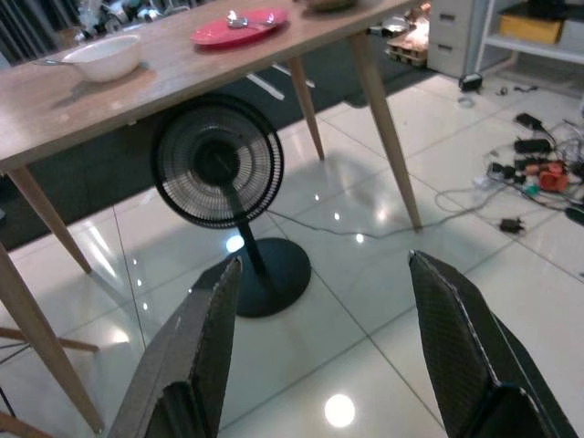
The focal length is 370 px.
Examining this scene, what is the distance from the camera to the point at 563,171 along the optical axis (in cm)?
118.1

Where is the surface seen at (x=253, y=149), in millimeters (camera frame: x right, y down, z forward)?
(-102, -166, 897)

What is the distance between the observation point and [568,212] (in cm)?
112.2

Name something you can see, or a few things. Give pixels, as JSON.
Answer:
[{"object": "white bowl", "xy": [99, 57]}]

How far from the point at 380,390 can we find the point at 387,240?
468 millimetres

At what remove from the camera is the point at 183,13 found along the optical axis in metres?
1.056

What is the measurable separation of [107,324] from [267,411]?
589mm

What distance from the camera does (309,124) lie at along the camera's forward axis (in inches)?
56.48

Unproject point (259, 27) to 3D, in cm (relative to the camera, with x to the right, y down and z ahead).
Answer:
(-7.0, -37.2, 72.5)

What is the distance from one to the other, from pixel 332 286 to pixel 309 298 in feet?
0.252

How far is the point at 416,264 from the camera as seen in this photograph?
109 mm

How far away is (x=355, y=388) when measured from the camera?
86.1cm

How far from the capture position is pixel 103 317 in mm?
1151

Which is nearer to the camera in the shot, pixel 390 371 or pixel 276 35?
pixel 276 35

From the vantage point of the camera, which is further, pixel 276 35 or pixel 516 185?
pixel 516 185

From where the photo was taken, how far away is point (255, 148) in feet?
2.945

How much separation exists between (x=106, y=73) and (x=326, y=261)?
0.766 m

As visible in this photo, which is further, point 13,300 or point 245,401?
point 245,401
